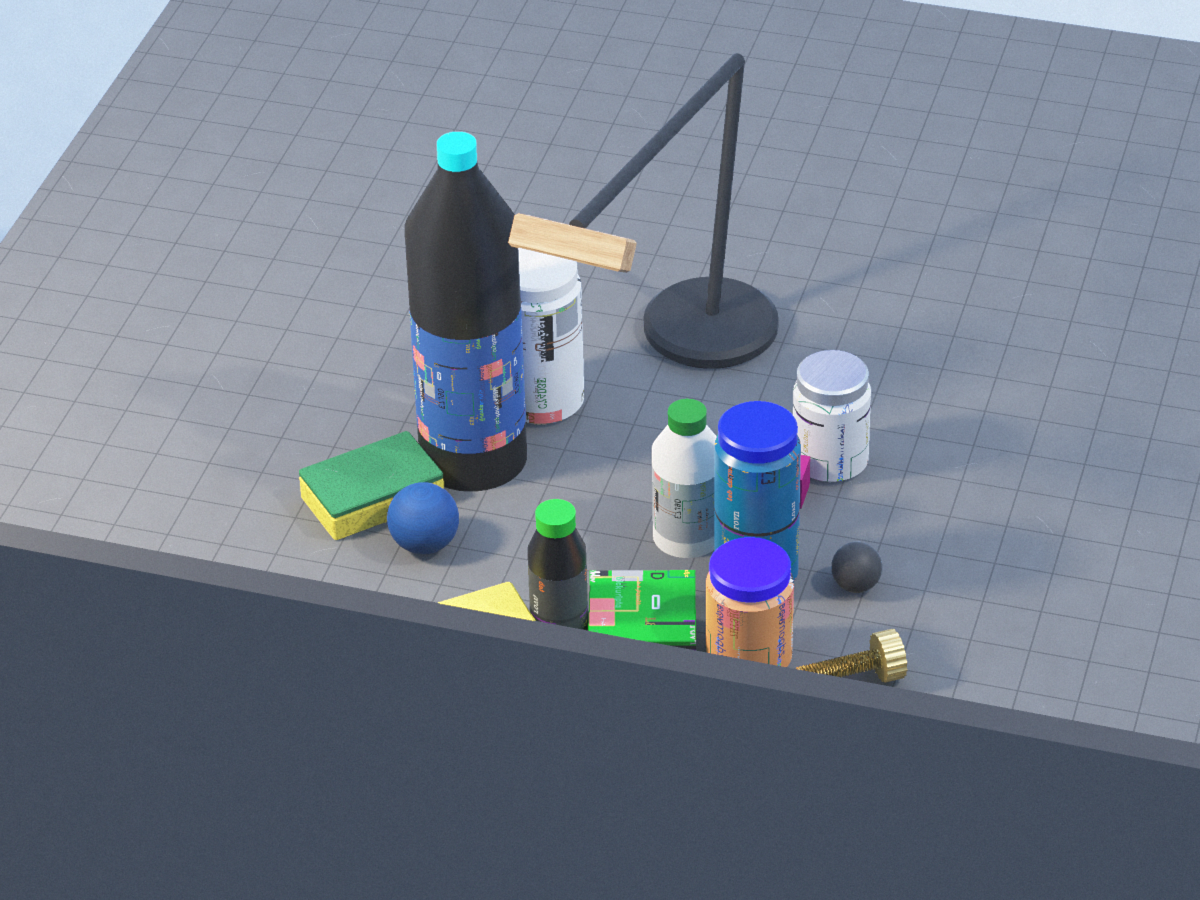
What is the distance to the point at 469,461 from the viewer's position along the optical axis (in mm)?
2919

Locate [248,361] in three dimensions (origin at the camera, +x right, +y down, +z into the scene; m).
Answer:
(-0.297, -0.075, 3.075)

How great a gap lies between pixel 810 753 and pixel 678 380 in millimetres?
934

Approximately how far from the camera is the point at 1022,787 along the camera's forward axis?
2110 millimetres

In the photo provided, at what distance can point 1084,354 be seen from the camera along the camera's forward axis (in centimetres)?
306.1

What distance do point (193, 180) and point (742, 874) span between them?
49.30 inches

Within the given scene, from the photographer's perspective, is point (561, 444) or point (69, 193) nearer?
point (561, 444)

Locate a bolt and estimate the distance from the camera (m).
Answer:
(876, 658), 2.744 m

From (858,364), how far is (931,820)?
2.647 ft

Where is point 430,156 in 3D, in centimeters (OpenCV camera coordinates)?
(-15.4, -26.6, 330.0)

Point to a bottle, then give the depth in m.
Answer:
(558, 567), 2.737 m

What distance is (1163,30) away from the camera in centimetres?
476.0

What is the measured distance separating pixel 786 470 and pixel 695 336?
0.332 meters

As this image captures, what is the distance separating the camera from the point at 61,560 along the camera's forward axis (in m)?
2.222

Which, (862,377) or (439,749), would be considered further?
(862,377)

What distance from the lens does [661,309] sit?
10.137 feet

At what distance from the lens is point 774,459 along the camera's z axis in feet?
9.000

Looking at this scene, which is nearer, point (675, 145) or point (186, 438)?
point (186, 438)

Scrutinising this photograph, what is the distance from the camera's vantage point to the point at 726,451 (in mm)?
2751
